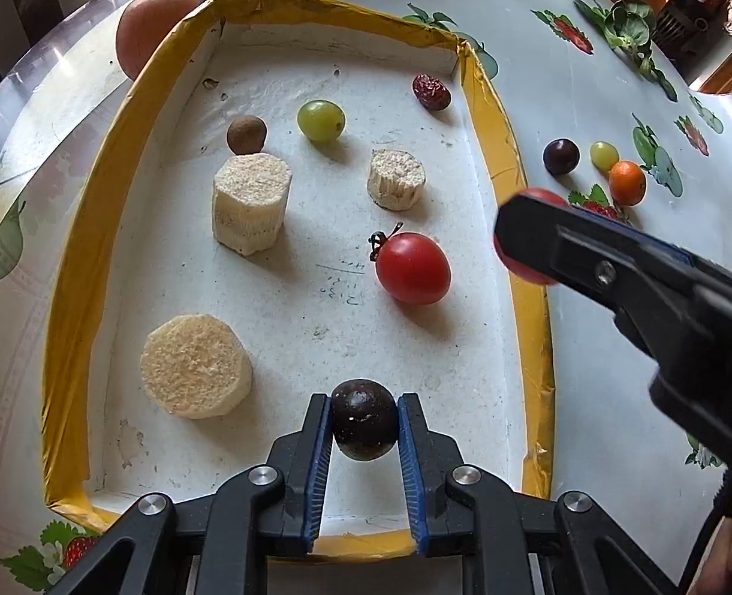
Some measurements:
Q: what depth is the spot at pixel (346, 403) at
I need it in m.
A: 0.112 m.
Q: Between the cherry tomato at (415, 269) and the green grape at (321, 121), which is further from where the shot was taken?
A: The green grape.
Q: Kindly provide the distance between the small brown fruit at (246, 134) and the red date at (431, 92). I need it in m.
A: 0.120 m.
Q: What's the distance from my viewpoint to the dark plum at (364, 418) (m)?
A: 0.110 m.
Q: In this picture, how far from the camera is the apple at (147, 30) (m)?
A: 0.155 m.
